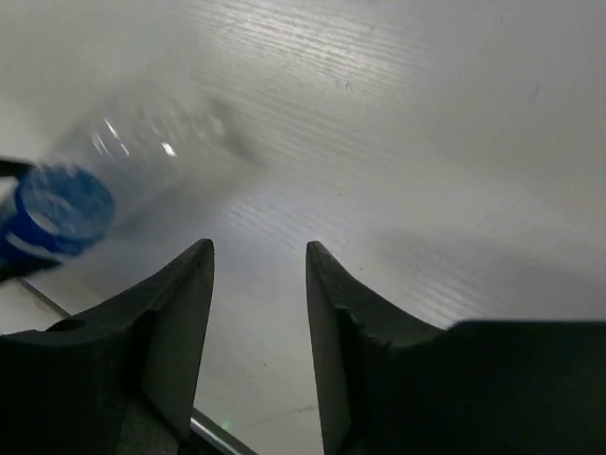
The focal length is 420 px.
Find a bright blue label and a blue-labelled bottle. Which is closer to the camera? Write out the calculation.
Bright blue label: at (58, 212), depth ≈ 24.5 cm
Blue-labelled bottle: at (145, 141), depth ≈ 30.4 cm
Depths: 24.5 < 30.4
Closer to the camera: bright blue label
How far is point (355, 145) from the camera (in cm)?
23.5
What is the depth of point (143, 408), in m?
0.071
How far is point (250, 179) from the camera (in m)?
0.270
